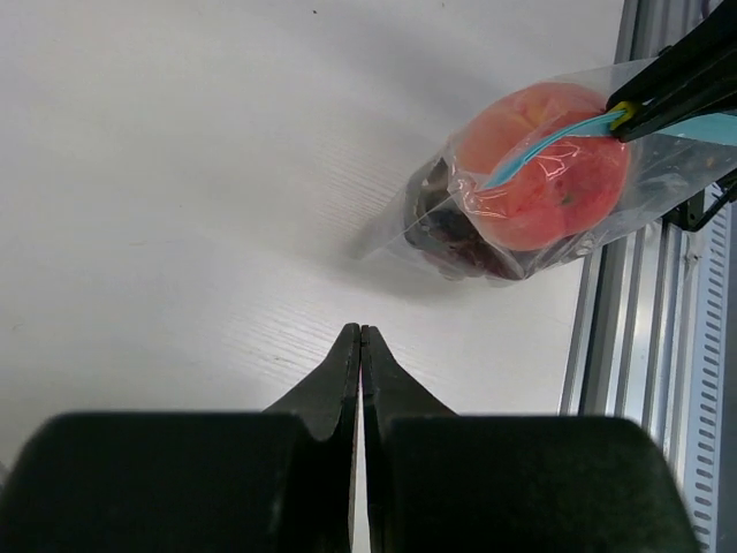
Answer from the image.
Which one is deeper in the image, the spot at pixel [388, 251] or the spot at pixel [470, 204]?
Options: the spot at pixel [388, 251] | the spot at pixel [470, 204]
the spot at pixel [388, 251]
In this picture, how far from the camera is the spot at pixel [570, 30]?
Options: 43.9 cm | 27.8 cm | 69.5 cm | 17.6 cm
43.9 cm
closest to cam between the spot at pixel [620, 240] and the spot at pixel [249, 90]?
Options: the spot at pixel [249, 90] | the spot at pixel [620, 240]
the spot at pixel [249, 90]
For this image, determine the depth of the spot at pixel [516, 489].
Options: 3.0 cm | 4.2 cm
3.0 cm
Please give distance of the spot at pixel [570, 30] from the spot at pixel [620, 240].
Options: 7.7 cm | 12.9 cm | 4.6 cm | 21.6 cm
21.6 cm
